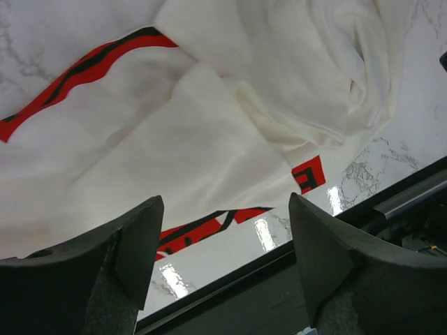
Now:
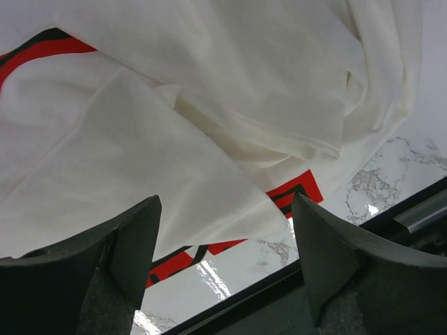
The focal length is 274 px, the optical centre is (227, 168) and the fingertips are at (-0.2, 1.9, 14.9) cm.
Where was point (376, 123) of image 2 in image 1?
[369, 122]
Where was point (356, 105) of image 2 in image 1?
[356, 107]
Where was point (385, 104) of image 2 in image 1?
[377, 108]
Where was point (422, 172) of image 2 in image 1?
[397, 168]
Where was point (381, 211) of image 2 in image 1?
[366, 198]
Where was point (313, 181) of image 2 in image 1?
[320, 165]
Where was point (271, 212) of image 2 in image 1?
[290, 185]
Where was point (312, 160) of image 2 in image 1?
[323, 146]
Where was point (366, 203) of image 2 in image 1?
[355, 190]
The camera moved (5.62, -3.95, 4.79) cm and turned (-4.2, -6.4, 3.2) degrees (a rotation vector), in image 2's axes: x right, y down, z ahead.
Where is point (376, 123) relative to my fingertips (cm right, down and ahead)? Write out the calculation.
Same point in image 1: (369, 122)
Lens distortion: small
Without the rotation = (369, 122) rotated by (4.2, 6.4, -3.2) degrees = (410, 88)
Parallax in y = 88 − 123 = -35 px
Pixels from centre = 88 − 168 = -80 px
Depth = (focal length × move down − pixels from centre × move ahead) / parallax = (274 × (-3.95) − (-80) × 4.79) / (-35) = (-1082.3 − (-383.2)) / (-35) = -699.1 / (-35) = 20.0 cm
Right of the camera = (x − centre x) × depth / focal length = (376 − 227) × 20.0 / 274 = 10.9 cm
Down from the camera = (y − centre y) × depth / focal length = (123 − 168) × 20.0 / 274 = -3.3 cm
Offset = (right, down, depth) − fingertips = (10.9, -3.3, 20.0) − (-0.2, 1.9, 14.9) = (11.1, -5.2, 5.1) cm
Would the fingertips close on that exact spot? no
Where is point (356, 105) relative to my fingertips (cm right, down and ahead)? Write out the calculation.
Same point in image 1: (356, 107)
Lens distortion: small
Without the rotation = (356, 107) rotated by (4.2, 6.4, -3.2) degrees = (394, 72)
Parallax in x = 394 − 356 = 38 px
Pixels from centre = 394 − 227 = 167 px
Depth = (focal length × move right − pixels from centre × move ahead) / parallax = (274 × 5.62 − 167 × 4.79) / 38 = (1539.88 − 799.93) / 38 = 739.95 / 38 = 19.5 cm
Right of the camera = (x − centre x) × depth / focal length = (356 − 227) × 19.5 / 274 = 9.2 cm
Down from the camera = (y − centre y) × depth / focal length = (105 − 168) × 19.5 / 274 = -4.5 cm
Offset = (right, down, depth) − fingertips = (9.2, -4.5, 19.5) − (-0.2, 1.9, 14.9) = (9.4, -6.4, 4.6) cm
Would the fingertips close on that exact spot? no
